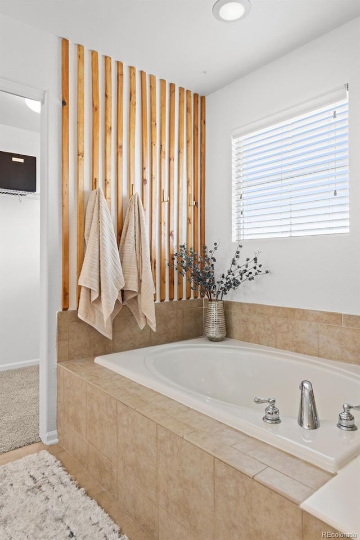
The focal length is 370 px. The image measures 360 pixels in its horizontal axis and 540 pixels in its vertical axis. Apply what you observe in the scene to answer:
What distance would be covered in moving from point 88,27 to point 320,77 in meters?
1.37

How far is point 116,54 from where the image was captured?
239cm

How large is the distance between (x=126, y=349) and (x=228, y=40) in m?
2.03

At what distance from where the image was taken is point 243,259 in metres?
2.69

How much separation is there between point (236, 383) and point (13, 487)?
4.31ft

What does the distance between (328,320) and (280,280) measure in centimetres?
41

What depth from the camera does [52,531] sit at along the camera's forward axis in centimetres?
148

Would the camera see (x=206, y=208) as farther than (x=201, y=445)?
Yes

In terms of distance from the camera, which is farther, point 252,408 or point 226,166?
point 226,166

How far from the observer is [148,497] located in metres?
1.42

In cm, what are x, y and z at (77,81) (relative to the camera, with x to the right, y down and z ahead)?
(-63, -116, 229)

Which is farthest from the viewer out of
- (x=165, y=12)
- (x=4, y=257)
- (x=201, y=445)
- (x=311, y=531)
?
(x=4, y=257)

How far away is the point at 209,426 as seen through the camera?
52.9 inches

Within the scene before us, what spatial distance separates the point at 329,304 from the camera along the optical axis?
215 cm

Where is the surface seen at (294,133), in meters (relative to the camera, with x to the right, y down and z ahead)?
(0.73, -0.87, 2.36)

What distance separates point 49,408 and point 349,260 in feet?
6.34

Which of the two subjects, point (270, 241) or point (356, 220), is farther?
point (270, 241)

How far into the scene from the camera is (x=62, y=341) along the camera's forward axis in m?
2.24

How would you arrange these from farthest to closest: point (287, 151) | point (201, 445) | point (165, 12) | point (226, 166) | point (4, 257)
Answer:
point (4, 257), point (226, 166), point (287, 151), point (165, 12), point (201, 445)

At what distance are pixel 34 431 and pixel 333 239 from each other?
2189 millimetres

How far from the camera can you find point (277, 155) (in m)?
2.47

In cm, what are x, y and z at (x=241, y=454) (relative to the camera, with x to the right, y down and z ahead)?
(19, 57, 115)

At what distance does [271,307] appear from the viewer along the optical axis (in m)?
2.47
